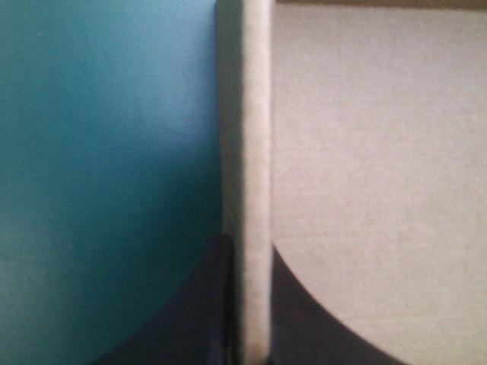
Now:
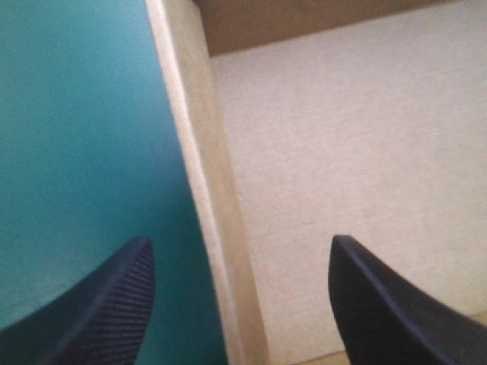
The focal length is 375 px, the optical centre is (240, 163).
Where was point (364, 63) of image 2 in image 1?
[434, 57]
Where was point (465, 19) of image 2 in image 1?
out of view
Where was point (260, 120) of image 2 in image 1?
[301, 95]
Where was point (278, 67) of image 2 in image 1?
[335, 36]
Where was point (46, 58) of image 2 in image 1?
out of view
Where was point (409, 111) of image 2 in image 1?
[472, 125]
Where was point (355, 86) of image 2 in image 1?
[419, 81]
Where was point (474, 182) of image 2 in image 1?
out of view
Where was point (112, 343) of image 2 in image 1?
on the gripper
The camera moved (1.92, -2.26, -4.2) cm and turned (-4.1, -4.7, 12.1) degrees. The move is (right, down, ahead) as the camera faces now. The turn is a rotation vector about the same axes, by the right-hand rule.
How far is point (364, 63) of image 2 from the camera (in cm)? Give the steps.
In image 1: (434, 57)
Lens distortion: small
With the camera's turn undone = (434, 57) rotated by (4.1, 4.7, -12.1) degrees = (449, -23)
Disparity in y = -23 − 63 = -86 px
Pixels from centre = -23 − 163 = -186 px
Depth = (focal length × move down − pixels from centre × move ahead) / disparity = (375 × (-2.26) − (-186) × (-4.2)) / (-86) = (-847.5 − 781.2) / (-86) = -1628.7 / (-86) = 18.9 cm
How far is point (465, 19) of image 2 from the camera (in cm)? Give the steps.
In image 1: out of view, so can't triangulate
Estimated depth ≈ 19.1 cm
